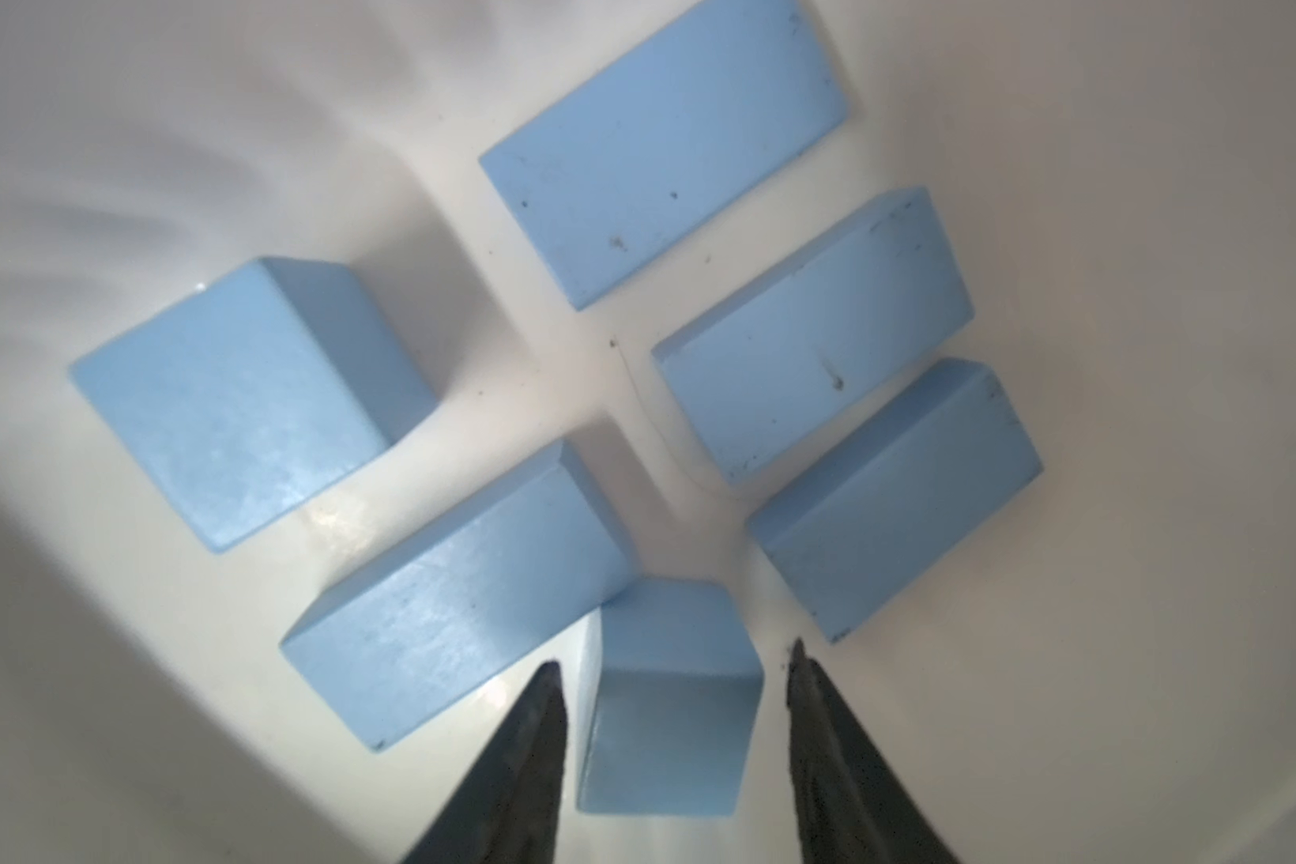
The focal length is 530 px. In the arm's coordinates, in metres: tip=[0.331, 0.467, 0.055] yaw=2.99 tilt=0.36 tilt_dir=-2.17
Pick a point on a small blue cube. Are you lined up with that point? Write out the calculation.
Small blue cube: pixel (673, 719)
Going straight down, the gripper lands at: (683, 689)
Offset right in the image ≈ -0.003 m
Offset up in the image ≈ 0.000 m
Image right, in the arm's axes = (cos(yaw), sin(yaw)) = (cos(2.99), sin(2.99)) = (-0.989, 0.151)
Image up, in the arm's axes = (-sin(yaw), cos(yaw)) = (-0.151, -0.989)
Move = offset right × image right + offset up × image up = -0.003 × (-0.989, 0.151) + 0.000 × (-0.151, -0.989) = (0.003, 0.000) m
Target = tip + move = (0.331, 0.467) + (0.003, 0.000) = (0.334, 0.467) m
Length of the move = √(0.003² + 0.000²) = 0.003 m
Lined up (within 0.02 m)? 0.003 < 0.02, so yes
